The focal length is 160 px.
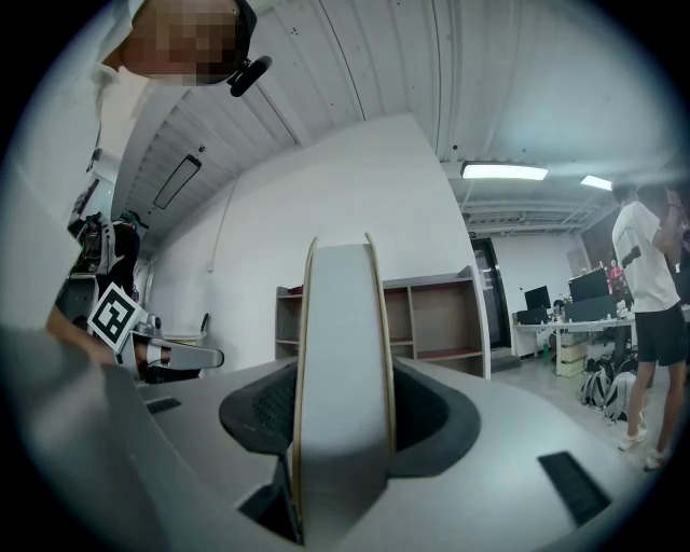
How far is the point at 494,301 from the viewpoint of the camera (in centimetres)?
257.7

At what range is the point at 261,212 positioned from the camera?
1.193 metres

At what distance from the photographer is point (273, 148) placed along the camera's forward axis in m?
1.390

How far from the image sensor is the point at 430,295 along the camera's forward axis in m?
0.684

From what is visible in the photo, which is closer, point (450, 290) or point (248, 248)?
point (450, 290)

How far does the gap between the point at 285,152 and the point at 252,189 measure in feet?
1.670

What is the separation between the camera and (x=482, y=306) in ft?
1.887

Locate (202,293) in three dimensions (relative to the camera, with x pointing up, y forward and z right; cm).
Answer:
(-15.6, 123.2, -139.2)

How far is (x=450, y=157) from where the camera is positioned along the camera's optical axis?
4.817 feet

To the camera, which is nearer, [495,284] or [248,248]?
[248,248]

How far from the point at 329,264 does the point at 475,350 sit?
0.697 m

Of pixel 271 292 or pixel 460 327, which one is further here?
pixel 271 292

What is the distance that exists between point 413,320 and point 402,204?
2.072ft

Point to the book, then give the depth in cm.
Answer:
(343,367), 7.6 cm

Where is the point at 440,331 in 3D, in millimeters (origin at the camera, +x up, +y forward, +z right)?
(-237, 634, 402)

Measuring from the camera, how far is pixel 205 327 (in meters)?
1.101

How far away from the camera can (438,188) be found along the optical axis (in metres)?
0.793

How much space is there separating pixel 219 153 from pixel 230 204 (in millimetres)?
659
